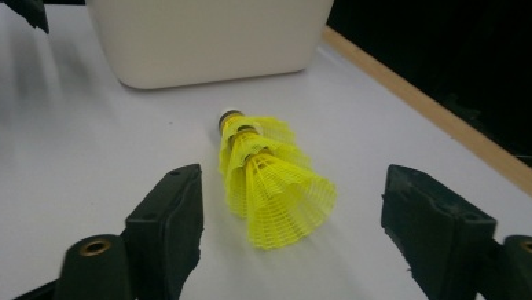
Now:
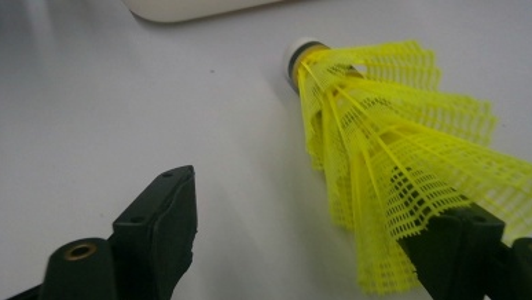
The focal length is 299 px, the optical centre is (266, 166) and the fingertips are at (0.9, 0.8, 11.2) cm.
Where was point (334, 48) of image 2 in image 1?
[245, 115]
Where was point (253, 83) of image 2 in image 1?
[196, 132]
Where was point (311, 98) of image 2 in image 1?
[227, 143]
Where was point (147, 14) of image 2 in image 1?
[130, 83]
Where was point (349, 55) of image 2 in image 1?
[250, 120]
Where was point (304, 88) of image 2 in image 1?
[224, 137]
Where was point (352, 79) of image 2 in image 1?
[251, 134]
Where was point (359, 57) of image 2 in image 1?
[252, 122]
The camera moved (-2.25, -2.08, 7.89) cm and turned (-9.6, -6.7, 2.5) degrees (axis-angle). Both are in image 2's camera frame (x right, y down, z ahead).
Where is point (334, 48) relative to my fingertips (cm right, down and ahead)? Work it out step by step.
Same point in image 1: (245, 115)
Lens distortion: small
With the camera's turn undone = (245, 115) rotated by (9.6, 6.7, -2.5) degrees = (277, 62)
Disparity in x = 277 - 334 = -57 px
Pixels from centre = 277 - 266 = 11 px
Depth = (focal length · move right - pixels from centre · move ahead) / disparity = (299 · (-2.25) - 11 · 7.89) / (-57) = (-672.75 - 86.79) / (-57) = -759.54 / (-57) = 13.3 cm
Right of the camera = (x - centre x) · depth / focal length = (334 - 266) · 13.3 / 299 = 3.0 cm
Down from the camera = (y - centre y) · depth / focal length = (48 - 166) · 13.3 / 299 = -5.2 cm
From the fingertips = (right, down, depth) - fingertips = (3.0, -5.2, 13.3) - (0.9, 0.8, 11.2) = (2.1, -6.0, 2.1) cm
Would closing now pinch that exact spot? no
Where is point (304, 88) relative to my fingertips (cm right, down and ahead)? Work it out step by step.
Same point in image 1: (224, 137)
Lens distortion: small
With the camera's turn undone = (224, 137) rotated by (9.6, 6.7, -2.5) degrees = (256, 87)
Disparity in x = 256 - 304 = -48 px
Pixels from centre = 256 - 266 = -10 px
Depth = (focal length · move right - pixels from centre · move ahead) / disparity = (299 · (-2.25) - (-10) · 7.89) / (-48) = (-672.75 - (-78.9)) / (-48) = -593.85 / (-48) = 12.4 cm
Right of the camera = (x - centre x) · depth / focal length = (304 - 266) · 12.4 / 299 = 1.6 cm
Down from the camera = (y - centre y) · depth / focal length = (88 - 166) · 12.4 / 299 = -3.2 cm
From the fingertips = (right, down, depth) - fingertips = (1.6, -3.2, 12.4) - (0.9, 0.8, 11.2) = (0.7, -4.0, 1.2) cm
Would closing now pinch that exact spot? no
